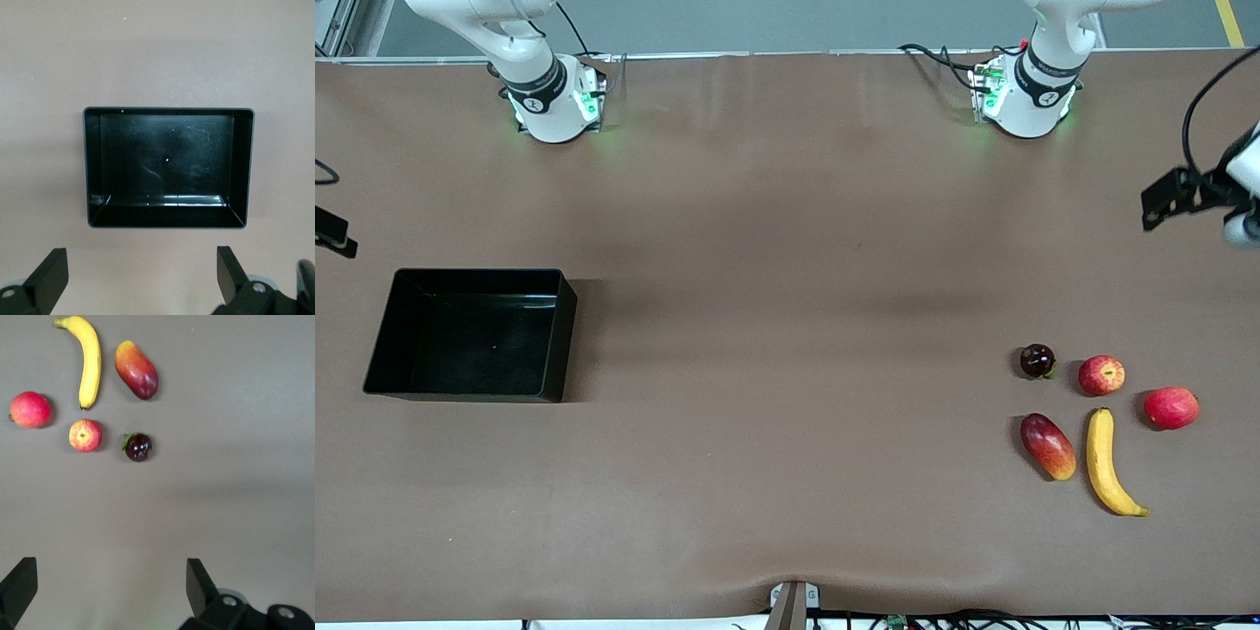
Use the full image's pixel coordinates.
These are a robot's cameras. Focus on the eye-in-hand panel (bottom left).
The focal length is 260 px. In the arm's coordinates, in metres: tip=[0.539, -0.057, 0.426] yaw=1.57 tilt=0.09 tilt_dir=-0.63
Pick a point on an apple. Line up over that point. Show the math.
Apple: pixel (85, 436)
Spot straight below the gripper: (132, 472)
Offset right in the picture ≈ -0.091 m
Offset up in the picture ≈ 0.086 m
Picture right, in the arm's axes = (cos(yaw), sin(yaw)) = (cos(1.57), sin(1.57)) = (0.001, 1.000)
Picture up, in the arm's axes = (-sin(yaw), cos(yaw)) = (-1.000, 0.001)
Move = offset right × picture right + offset up × picture up = -0.091 × (0.001, 1.000) + 0.086 × (-1.000, 0.001) = (-0.086, -0.091) m
Target = tip + move = (0.539, -0.057) + (-0.086, -0.091) = (0.453, -0.148) m
Distance to move = √((-0.086)² + (-0.091)²) = 0.125 m
Lined up to begin with (within 0.02 m)? 0.125 ≥ 0.02, so no
